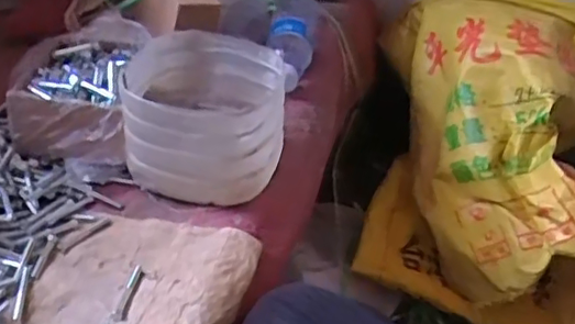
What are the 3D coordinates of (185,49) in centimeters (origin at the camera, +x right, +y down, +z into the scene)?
(-11.0, -12.1, 70.1)

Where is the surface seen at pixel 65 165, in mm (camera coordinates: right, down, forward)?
(-225, 3, 656)

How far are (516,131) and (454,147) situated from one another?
3.48 inches

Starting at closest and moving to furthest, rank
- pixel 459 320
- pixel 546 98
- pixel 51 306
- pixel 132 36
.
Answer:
pixel 51 306, pixel 132 36, pixel 546 98, pixel 459 320

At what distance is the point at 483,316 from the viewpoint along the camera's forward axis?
38.18 inches

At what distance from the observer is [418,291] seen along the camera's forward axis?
3.199 feet

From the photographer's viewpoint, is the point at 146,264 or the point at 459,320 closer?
the point at 146,264

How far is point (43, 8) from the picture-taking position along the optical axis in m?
0.940

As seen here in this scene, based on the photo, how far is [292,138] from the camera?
2.485 ft

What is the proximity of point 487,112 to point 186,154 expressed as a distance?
510mm

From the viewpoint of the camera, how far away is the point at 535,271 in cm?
87.8

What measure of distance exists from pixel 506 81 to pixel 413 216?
0.250 m

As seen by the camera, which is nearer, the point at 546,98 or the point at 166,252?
the point at 166,252

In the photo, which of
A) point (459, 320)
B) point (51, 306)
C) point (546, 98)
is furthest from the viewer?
point (459, 320)

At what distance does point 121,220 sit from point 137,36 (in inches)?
9.85

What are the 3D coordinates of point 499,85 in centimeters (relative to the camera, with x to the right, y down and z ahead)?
(30.2, -10.9, 91.8)

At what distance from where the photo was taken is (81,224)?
0.629 m

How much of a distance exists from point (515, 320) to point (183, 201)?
598 millimetres

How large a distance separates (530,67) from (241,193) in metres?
0.494

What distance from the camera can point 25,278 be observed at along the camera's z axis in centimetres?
55.6

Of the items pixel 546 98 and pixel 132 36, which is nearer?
pixel 132 36

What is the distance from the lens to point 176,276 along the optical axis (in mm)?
572

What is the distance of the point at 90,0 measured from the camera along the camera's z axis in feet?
3.045
